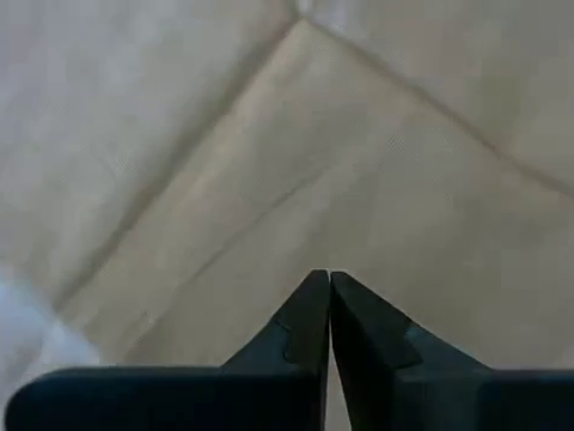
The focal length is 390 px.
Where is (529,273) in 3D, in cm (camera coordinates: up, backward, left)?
(-1.8, -11.7, -7.5)

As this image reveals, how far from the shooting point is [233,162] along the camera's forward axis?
0.13 m

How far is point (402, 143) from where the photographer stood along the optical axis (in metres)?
0.12

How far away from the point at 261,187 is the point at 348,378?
0.07 m

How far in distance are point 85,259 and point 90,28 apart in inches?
3.14

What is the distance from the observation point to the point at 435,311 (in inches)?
4.72

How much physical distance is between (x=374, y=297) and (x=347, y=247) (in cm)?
3.9

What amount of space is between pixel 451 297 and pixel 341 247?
0.124 feet

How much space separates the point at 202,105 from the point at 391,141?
63 millimetres

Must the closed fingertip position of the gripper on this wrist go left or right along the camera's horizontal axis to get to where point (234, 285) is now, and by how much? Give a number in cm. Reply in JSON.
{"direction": "left", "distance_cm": 2.9}

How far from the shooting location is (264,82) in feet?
0.42

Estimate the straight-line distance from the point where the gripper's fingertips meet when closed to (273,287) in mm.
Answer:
24

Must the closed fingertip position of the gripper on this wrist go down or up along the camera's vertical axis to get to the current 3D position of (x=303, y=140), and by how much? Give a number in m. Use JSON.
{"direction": "up", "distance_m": 0.045}

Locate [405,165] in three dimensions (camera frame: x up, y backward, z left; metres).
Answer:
(0.016, -0.123, -0.038)

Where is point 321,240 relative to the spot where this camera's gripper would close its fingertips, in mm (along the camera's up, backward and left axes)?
(13, -17, 1)

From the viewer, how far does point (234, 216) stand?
12.9cm

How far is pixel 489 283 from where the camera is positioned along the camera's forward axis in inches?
4.67

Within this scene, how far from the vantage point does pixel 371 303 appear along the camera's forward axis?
0.273 ft

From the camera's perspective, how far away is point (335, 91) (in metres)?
0.13

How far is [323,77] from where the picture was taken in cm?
12.6

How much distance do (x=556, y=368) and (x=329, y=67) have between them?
0.385ft

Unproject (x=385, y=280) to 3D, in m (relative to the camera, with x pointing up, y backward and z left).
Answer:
(-0.021, -0.122, -0.031)
